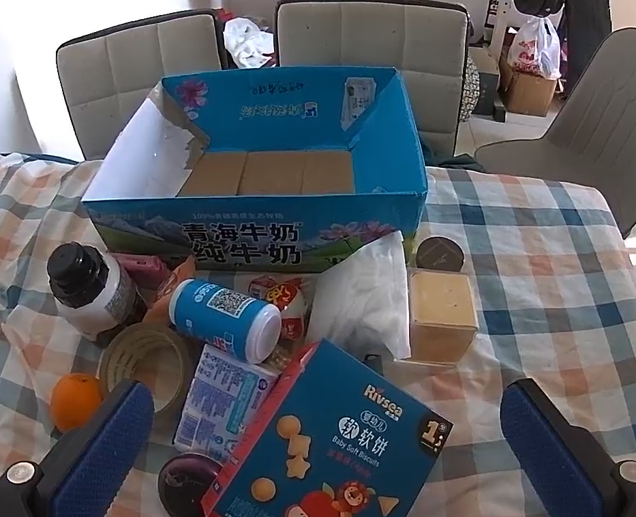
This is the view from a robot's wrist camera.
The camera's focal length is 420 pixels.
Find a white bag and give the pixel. column 363, row 299
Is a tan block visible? yes
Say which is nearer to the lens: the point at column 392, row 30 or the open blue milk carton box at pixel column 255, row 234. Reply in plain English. Between the point at column 392, row 30 and the open blue milk carton box at pixel column 255, row 234, the one closer to the camera is the open blue milk carton box at pixel column 255, row 234.
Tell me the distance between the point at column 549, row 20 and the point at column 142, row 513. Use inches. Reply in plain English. The point at column 549, row 20 and the point at column 142, row 513 are 92.5 inches apart.
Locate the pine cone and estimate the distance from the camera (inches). There isn't a pine cone in this view.
